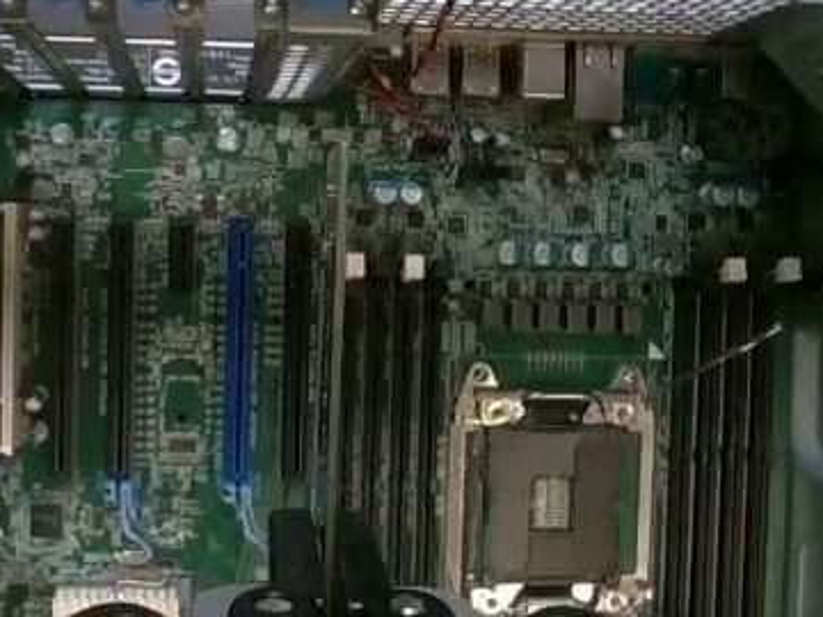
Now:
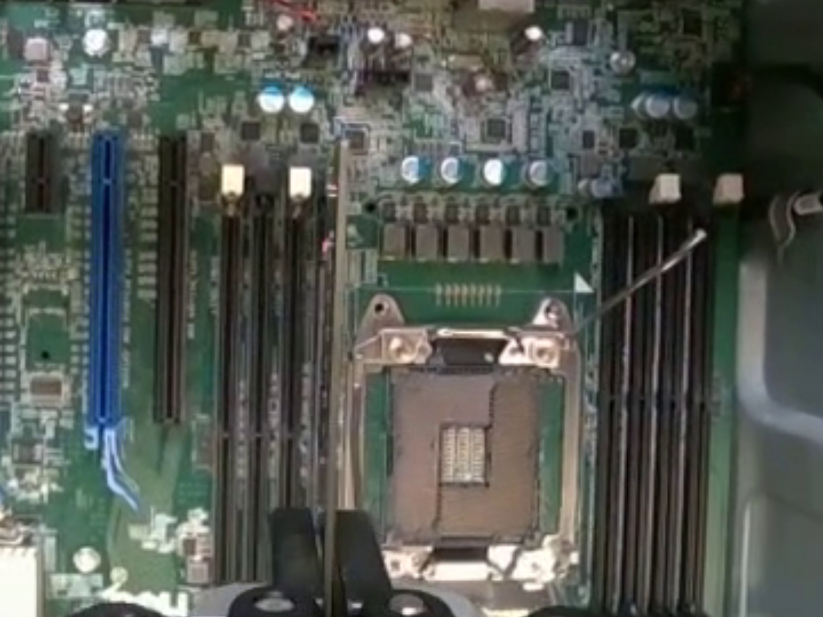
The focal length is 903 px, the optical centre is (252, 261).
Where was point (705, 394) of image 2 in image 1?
[764, 449]
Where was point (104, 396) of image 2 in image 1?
[238, 454]
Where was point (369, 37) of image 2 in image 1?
[471, 136]
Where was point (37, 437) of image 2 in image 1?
[174, 490]
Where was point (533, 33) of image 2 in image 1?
[616, 132]
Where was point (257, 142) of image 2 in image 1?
[369, 227]
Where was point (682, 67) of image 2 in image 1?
[744, 159]
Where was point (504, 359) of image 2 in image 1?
[587, 419]
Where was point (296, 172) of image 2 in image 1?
[411, 259]
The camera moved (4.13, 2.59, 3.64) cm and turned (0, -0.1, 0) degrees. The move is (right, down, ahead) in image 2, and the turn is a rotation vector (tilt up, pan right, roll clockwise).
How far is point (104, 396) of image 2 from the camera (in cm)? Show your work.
In image 1: (238, 454)
Lens distortion: small
Without the rotation = (238, 454) rotated by (0, 0.1, 0) degrees = (240, 454)
Parallax in x = 240 - 104 = 136 px
Pixels from centre = 240 - 252 = -12 px
Depth = (focal length × move right - pixels from centre × move ahead) / parallax = (903 × 4.13 - (-12) × 3.64) / 136 = (3729.39 - (-43.68)) / 136 = 3773.07 / 136 = 27.7 cm
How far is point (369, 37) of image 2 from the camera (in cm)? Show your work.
In image 1: (471, 136)
Lens distortion: small
Without the rotation = (471, 136) rotated by (0, 0.1, 0) degrees = (473, 136)
Parallax in x = 473 - 369 = 104 px
Pixels from centre = 473 - 252 = 221 px
Depth = (focal length × move right - pixels from centre × move ahead) / parallax = (903 × 4.13 - 221 × 3.64) / 104 = (3729.39 - 804.44) / 104 = 2924.95 / 104 = 28.1 cm
